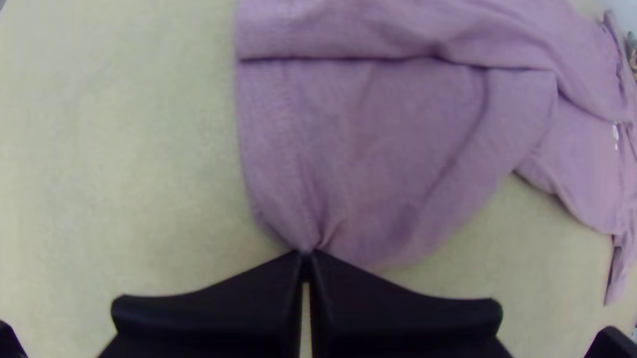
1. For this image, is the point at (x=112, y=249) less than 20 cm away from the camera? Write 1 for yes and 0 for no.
1
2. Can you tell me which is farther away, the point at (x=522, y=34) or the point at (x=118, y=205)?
the point at (x=522, y=34)
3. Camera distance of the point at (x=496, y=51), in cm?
13.0 cm
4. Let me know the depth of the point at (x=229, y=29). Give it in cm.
12.1 cm
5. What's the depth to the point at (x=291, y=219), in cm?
11.3 cm
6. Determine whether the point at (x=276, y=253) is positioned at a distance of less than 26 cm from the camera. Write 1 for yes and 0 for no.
1
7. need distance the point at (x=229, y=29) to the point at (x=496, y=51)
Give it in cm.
14.9 cm
